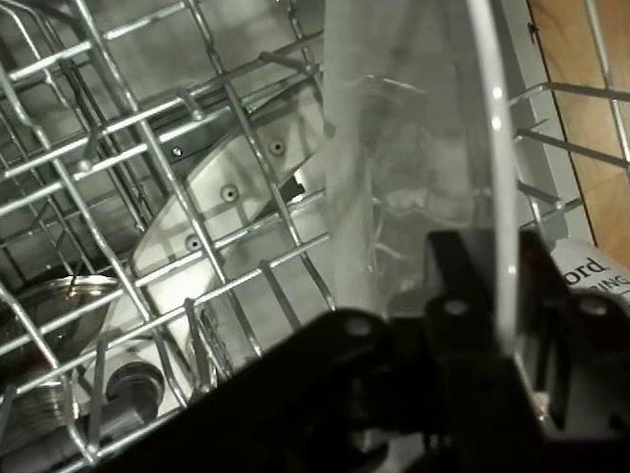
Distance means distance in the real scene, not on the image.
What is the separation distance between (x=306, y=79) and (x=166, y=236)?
10.8 centimetres

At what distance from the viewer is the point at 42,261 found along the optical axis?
75.4 centimetres

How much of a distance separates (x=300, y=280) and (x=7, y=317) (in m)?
0.416

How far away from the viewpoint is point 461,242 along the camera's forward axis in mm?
160

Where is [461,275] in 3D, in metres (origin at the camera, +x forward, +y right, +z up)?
(0.145, 0.031, -0.008)

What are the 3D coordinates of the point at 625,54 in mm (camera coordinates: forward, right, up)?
(984, 452, 264)

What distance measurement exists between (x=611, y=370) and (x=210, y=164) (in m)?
0.285

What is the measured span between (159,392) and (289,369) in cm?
27.3

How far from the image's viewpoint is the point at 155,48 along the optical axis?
2.349 ft

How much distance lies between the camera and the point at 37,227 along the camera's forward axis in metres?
0.738

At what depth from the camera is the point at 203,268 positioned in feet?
1.215

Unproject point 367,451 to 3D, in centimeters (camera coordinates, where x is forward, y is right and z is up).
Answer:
(12.4, 0.9, -3.8)

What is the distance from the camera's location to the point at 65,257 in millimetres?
756

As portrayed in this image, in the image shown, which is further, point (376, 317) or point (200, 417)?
point (376, 317)

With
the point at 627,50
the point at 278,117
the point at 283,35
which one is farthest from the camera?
the point at 627,50

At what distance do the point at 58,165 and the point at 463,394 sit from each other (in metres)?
0.268

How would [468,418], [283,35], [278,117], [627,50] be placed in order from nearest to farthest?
[468,418] → [278,117] → [283,35] → [627,50]

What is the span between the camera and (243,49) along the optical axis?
72.0 cm

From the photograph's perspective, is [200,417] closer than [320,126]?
Yes

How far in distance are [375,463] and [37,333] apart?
256 mm

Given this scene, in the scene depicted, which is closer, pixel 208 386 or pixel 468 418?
pixel 468 418

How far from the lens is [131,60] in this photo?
0.715 meters

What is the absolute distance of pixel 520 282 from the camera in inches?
5.95
